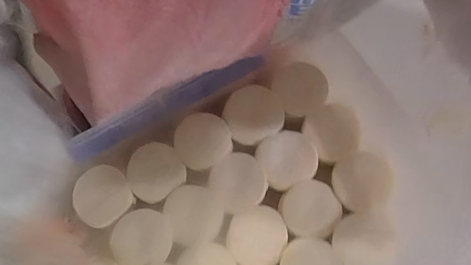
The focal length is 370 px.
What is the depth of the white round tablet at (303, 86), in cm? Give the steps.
Edges: (281, 102), (324, 75)
Actual size ~ 6.2 cm
Apparent size = sqrt((324 - 281)**2 + (102 - 75)**2) = 51 px
Distance from the camera = focal length * actual size / apparent size = 370 * 6.2 / 51 = 45.0 cm
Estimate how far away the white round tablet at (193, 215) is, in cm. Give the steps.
Edges: (162, 212), (224, 212)
Actual size ~ 7.1 cm
Apparent size = 224 - 162 = 62 px
Distance from the camera = focal length * actual size / apparent size = 370 * 7.1 / 62 = 42.4 cm
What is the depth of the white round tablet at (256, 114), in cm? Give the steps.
Edges: (228, 126), (280, 101)
Actual size ~ 7.0 cm
Apparent size = sqrt((280 - 228)**2 + (126 - 101)**2) = 58 px
Distance from the camera = focal length * actual size / apparent size = 370 * 7.0 / 58 = 44.7 cm
